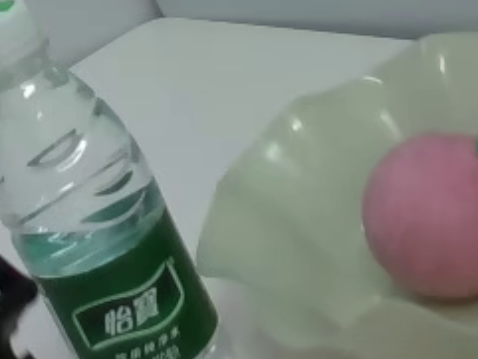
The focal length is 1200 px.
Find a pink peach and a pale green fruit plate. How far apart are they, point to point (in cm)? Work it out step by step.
Pink peach: at (449, 213), depth ~ 43.8 cm
Pale green fruit plate: at (326, 163), depth ~ 53.0 cm
Gap in the image plane ~ 2.8 cm
Depth gap = 53.0 - 43.8 = 9.2 cm
Total distance = sqrt(gap in the image plane**2 + depth gap**2) = sqrt(2.8**2 + 9.2**2) = 9.6 cm
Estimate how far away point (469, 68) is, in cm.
53.8
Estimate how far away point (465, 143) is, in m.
0.460
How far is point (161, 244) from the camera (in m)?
0.441
